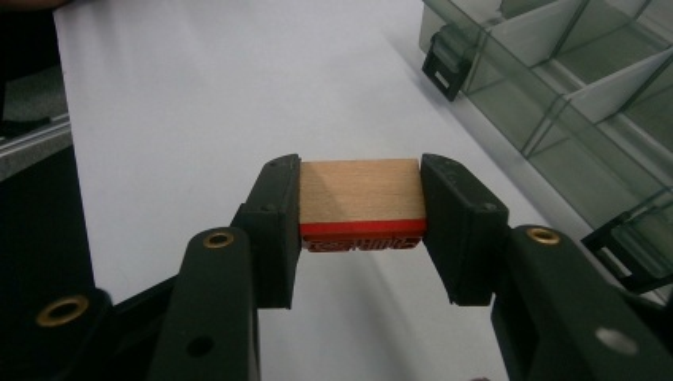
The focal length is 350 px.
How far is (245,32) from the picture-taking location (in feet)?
0.754

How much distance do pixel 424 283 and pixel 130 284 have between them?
128 mm

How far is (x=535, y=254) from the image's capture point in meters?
0.063

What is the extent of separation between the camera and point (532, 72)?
0.463ft

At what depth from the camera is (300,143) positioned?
0.600 ft

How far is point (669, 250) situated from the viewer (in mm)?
114

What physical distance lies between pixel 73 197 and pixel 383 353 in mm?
282

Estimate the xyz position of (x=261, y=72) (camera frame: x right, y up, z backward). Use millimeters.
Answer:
(-46, 72, -210)

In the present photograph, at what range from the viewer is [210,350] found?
0.045 metres

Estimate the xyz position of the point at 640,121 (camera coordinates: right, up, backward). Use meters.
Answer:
(0.153, 0.035, -0.172)

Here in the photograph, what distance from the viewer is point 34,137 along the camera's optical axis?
1053mm

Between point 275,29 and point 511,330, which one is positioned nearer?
point 511,330

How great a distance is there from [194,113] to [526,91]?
17.0cm

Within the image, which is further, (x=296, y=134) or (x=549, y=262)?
(x=296, y=134)

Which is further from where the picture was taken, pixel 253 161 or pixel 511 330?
pixel 253 161

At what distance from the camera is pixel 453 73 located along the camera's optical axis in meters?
0.175

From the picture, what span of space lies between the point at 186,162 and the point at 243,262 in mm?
138
